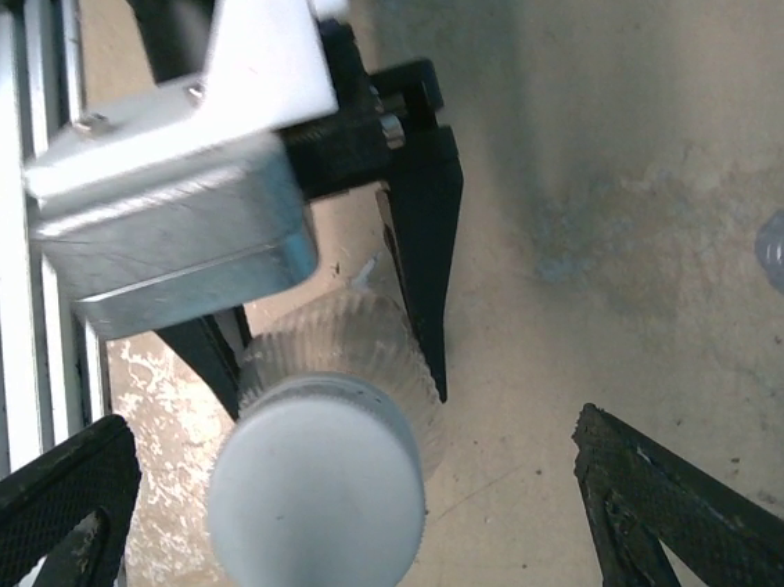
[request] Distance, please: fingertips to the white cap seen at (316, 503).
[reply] I estimate 1.2cm.
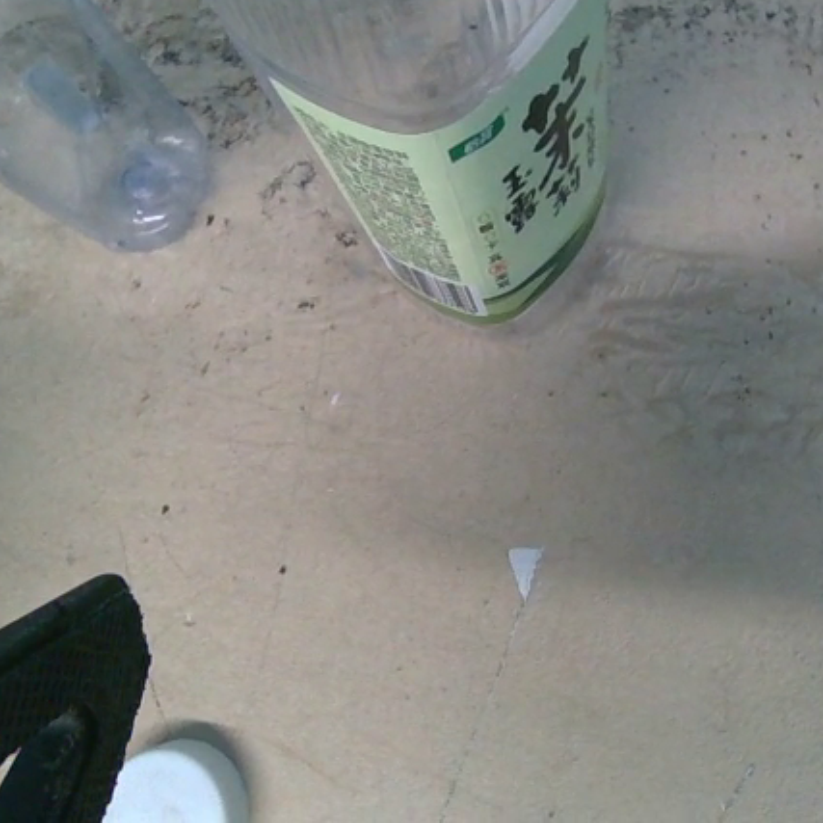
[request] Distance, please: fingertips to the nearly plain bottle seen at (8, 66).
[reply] I estimate 17.3cm.
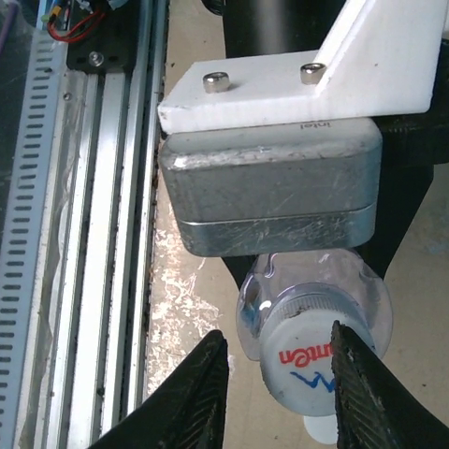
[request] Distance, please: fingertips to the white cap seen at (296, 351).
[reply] I estimate 0.5cm.
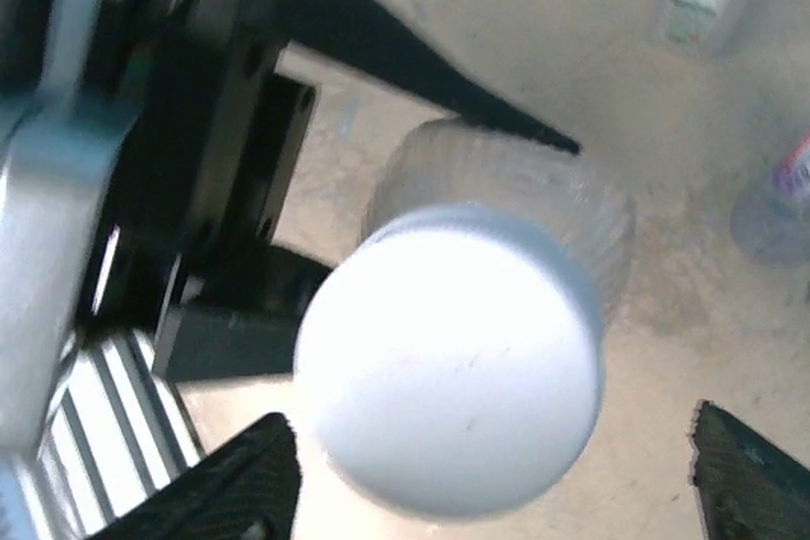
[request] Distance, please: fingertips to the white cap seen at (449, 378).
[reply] I estimate 2.8cm.
